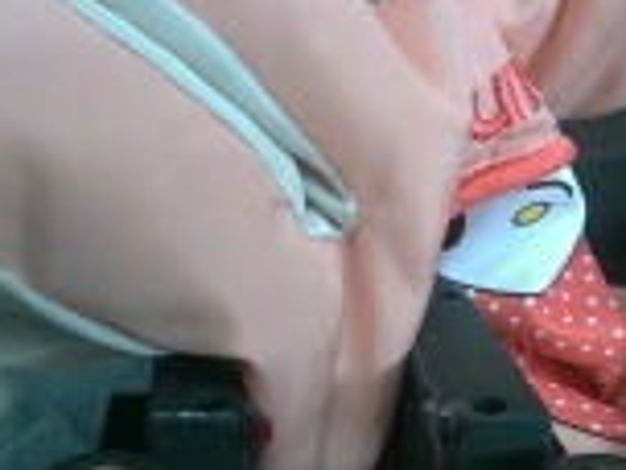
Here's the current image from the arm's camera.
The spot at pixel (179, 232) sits 6.7 cm from the camera.
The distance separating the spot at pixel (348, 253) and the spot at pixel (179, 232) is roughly 1.8 cm.
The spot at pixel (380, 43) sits 7.5 cm from the camera.
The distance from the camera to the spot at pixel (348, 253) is 7.8 cm.
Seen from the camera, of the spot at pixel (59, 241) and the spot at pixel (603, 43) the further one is the spot at pixel (603, 43).
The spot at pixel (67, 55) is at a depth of 6.4 cm.
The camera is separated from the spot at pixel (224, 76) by 6.9 cm.
